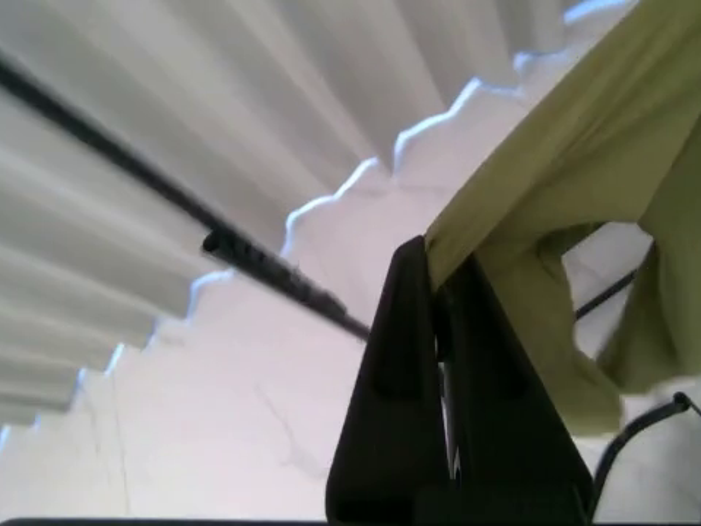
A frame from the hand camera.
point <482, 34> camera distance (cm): 118
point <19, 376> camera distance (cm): 147
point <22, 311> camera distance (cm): 128
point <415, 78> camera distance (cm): 124
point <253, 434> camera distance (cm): 125
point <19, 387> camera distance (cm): 149
